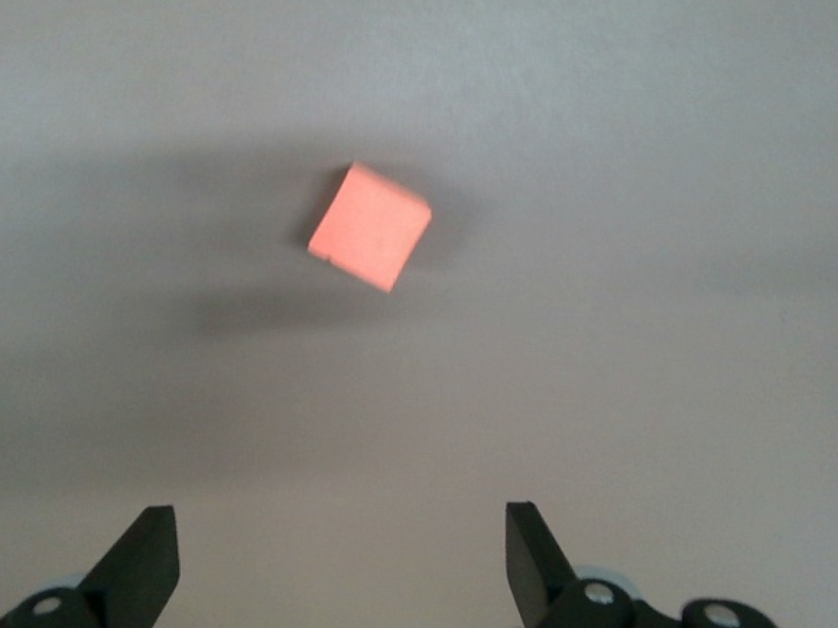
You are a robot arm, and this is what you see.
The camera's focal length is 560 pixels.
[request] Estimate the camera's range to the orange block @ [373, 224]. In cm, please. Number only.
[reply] 37
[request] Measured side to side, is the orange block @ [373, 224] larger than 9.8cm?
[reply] No.
